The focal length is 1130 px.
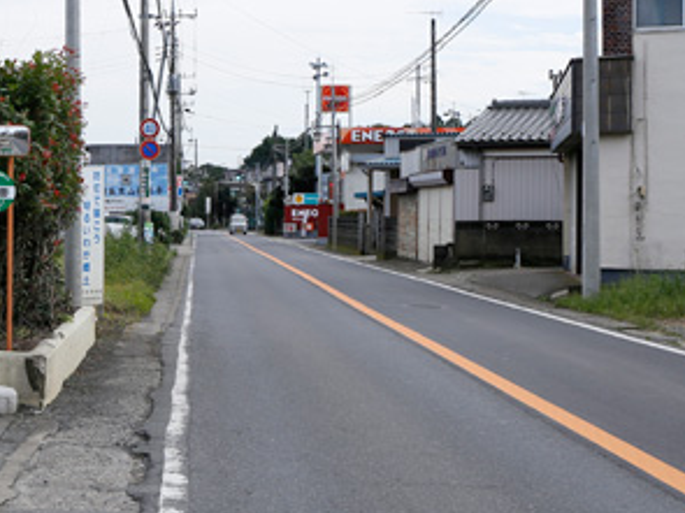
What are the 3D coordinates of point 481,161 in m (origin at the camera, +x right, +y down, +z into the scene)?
(4.13, -2.85, 34.24)

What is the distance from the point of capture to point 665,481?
6.99 m

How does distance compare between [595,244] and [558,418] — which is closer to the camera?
[558,418]

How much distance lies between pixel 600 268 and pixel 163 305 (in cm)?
828

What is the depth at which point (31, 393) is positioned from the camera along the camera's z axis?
9.33 meters

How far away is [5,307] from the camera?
10.5m

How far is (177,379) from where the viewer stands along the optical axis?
11160 mm

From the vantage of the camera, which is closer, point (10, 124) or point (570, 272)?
point (10, 124)

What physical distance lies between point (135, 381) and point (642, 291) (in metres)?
11.2

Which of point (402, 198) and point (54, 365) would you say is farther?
point (402, 198)

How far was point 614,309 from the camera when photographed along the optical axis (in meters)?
19.3

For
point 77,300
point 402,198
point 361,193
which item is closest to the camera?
point 77,300

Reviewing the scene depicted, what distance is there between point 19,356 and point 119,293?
10.3 m

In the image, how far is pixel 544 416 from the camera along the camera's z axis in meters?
9.14

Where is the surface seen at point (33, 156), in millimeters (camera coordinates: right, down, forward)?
(-2767, -894, 9964)

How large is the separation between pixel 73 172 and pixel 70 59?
2399 millimetres

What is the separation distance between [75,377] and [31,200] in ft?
6.60

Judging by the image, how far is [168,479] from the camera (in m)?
6.92

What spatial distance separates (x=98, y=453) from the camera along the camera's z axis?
25.2 ft

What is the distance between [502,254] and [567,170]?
6.00 m

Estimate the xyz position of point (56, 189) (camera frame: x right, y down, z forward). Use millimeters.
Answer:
(-2697, -635, 10528)

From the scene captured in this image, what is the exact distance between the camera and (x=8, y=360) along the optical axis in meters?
9.31

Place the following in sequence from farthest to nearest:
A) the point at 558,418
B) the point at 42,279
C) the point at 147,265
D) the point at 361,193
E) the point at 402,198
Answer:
the point at 361,193 → the point at 402,198 → the point at 147,265 → the point at 42,279 → the point at 558,418
